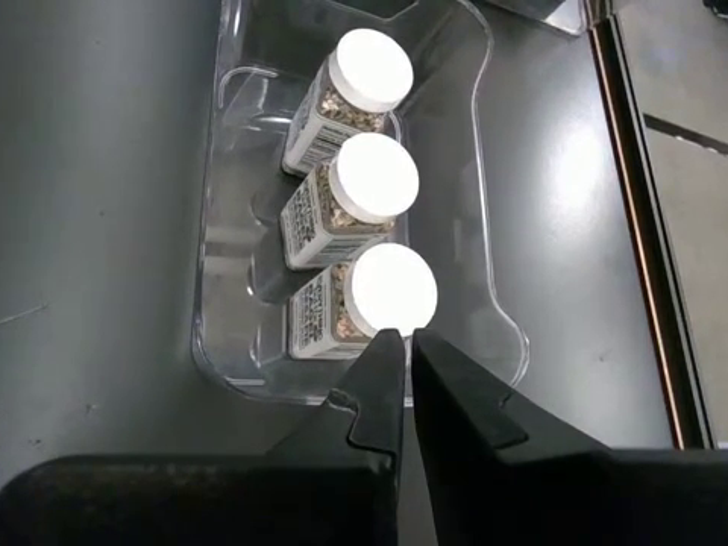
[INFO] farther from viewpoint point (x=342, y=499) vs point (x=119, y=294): point (x=119, y=294)
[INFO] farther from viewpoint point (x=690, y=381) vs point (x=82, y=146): point (x=690, y=381)
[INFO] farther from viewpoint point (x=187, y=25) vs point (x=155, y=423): point (x=187, y=25)
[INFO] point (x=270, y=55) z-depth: 36.3cm
